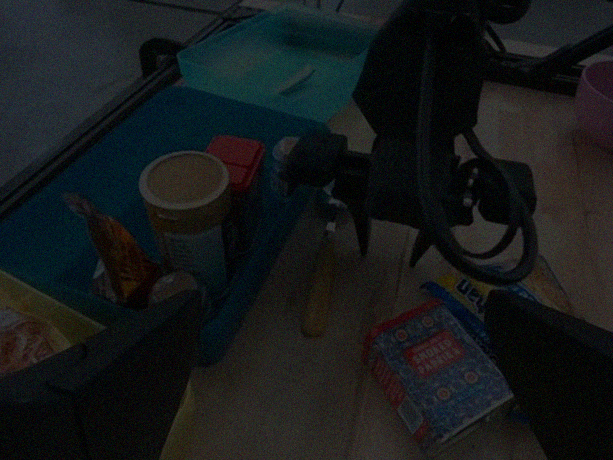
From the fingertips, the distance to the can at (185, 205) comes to 175 millimeters.
